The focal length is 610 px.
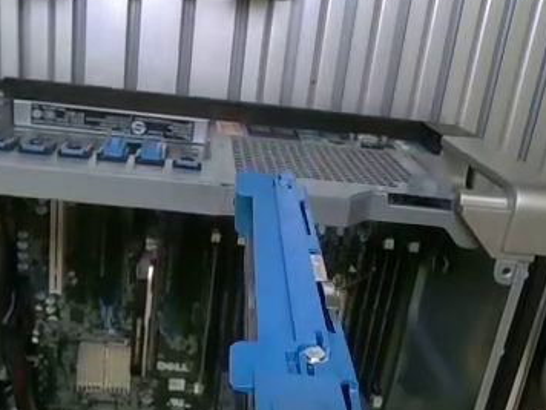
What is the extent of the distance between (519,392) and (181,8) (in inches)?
18.58

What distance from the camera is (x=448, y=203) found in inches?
13.48

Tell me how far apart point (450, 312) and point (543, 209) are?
144 millimetres

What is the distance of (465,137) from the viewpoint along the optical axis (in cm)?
43.2

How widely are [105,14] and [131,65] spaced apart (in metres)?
0.040

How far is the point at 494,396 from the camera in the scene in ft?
1.261

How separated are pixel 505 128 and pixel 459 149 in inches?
4.52

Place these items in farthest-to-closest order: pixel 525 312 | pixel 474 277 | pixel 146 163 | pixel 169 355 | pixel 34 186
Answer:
pixel 169 355
pixel 474 277
pixel 525 312
pixel 146 163
pixel 34 186

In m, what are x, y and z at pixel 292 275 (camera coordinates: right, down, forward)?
(0.006, 0.021, 0.184)

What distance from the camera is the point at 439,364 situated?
464 mm

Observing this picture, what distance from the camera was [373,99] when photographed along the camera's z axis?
0.474 meters

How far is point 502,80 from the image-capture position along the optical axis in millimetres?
480

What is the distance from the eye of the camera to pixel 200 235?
18.82 inches

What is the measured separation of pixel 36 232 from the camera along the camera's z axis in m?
0.459

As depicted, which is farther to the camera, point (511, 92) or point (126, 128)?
point (511, 92)

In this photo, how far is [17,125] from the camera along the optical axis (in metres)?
0.428

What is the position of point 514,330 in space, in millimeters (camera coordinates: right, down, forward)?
(142, 74, 368)

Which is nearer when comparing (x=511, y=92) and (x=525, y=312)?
(x=525, y=312)

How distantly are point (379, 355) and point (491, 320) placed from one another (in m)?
0.171

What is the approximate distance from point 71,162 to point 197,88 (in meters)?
0.166

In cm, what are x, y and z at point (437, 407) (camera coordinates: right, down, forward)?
(12.1, 15.0, 45.6)

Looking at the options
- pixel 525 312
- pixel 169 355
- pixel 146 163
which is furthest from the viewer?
pixel 169 355

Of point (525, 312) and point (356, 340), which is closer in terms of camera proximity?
point (525, 312)
